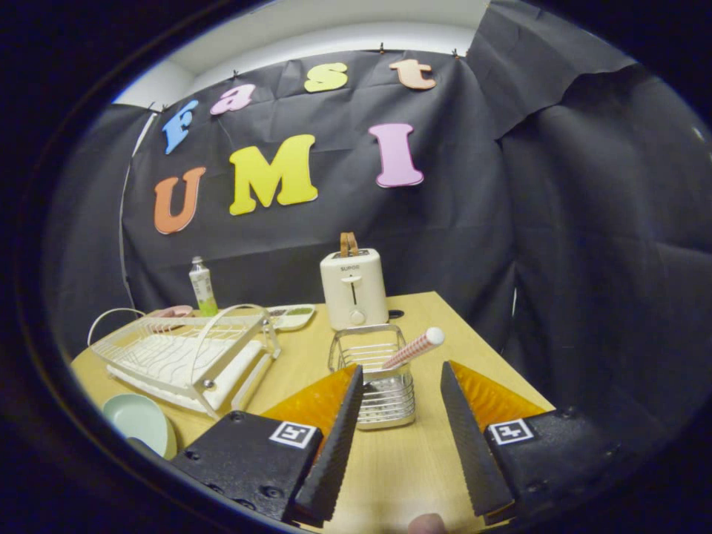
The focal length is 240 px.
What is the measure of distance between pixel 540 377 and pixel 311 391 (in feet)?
2.826

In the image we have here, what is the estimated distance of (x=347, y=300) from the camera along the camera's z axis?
458 millimetres

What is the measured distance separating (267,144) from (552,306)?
118.7cm

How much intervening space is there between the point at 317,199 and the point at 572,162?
0.790 metres

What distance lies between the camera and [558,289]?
50.3cm

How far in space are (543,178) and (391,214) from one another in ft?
1.705

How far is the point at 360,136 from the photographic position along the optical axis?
29.43 inches

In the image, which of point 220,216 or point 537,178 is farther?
point 220,216

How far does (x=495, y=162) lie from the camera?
0.704 meters

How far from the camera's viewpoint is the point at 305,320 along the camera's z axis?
21.71 inches

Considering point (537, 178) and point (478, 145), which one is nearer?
point (537, 178)

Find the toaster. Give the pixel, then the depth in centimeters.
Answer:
(354, 288), 45.3 centimeters

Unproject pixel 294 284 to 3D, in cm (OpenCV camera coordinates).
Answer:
(-21.3, 6.6, 80.5)

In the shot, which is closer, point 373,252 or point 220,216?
point 373,252

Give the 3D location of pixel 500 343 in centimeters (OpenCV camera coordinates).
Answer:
(57.3, 36.1, 78.9)

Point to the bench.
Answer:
(396, 460)

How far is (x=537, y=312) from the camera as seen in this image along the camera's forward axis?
0.613 metres

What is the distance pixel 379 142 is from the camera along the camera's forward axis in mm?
743

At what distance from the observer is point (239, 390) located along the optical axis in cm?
26.5

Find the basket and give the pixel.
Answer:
(377, 374)
